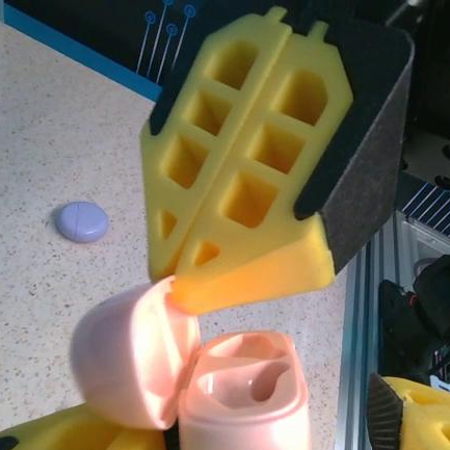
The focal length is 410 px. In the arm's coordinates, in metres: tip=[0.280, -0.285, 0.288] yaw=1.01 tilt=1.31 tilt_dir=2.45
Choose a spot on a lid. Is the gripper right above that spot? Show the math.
Lid: at (128, 359)
Spot straight below the gripper: below the image
Error right in the image ≈ -0.036 m
Error up in the image ≈ -0.011 m (as if seen from straight overhead; perspective puts the point's pixel above the landing spot)
Image right, in the arm's axes = (cos(yaw), sin(yaw)) = (cos(1.01), sin(1.01)) = (0.532, 0.847)
Image up, in the arm's axes = (-sin(yaw), cos(yaw)) = (-0.847, 0.532)
Move = error right × image right + error up × image up = -0.036 × (0.532, 0.847) + (-0.011) × (-0.847, 0.532) = (-0.010, -0.036) m
New position = tip + move = (0.280, -0.285) + (-0.010, -0.036) = (0.270, -0.321) m
Length of the move = √((-0.010)² + (-0.036)²) = 0.037 m
Lined up (within 0.02 m)? 0.037 ≥ 0.02, so no
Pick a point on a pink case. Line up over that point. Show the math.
Pink case: at (247, 416)
Spot straight below the gripper: below the image
Error right in the image ≈ -0.018 m
Error up in the image ≈ -0.017 m (as if seen from straight overhead; perspective puts the point's pixel above the landing spot)
Image right, in the arm's axes = (cos(yaw), sin(yaw)) = (cos(1.01), sin(1.01)) = (0.532, 0.847)
Image up, in the arm's axes = (-sin(yaw), cos(yaw)) = (-0.847, 0.532)
Move = error right × image right + error up × image up = -0.018 × (0.532, 0.847) + (-0.017) × (-0.847, 0.532) = (0.005, -0.024) m
New position = tip + move = (0.280, -0.285) + (0.005, -0.024) = (0.285, -0.309) m
Length of the move = √(0.005² + (-0.024)²) = 0.025 m
Lined up before the move (within 0.02 m)? 0.025 ≥ 0.02, so no
